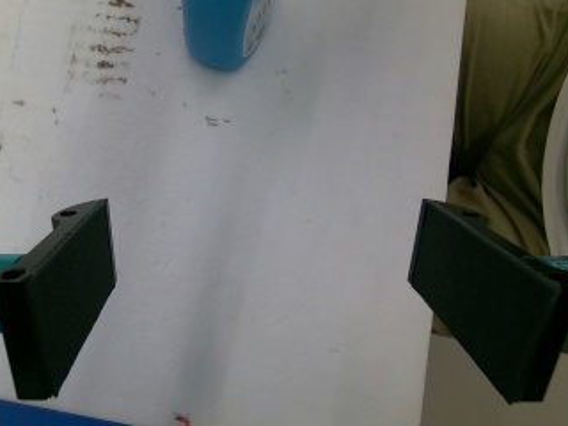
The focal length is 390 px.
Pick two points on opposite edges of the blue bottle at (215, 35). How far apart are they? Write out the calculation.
Actual size ≈ 4.8 cm
Edges: (185, 35), (261, 35)
Size in the image = 261 − 185 = 76 px
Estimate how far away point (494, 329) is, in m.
0.077
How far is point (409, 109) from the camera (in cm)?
26.3
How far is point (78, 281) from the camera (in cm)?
8.4
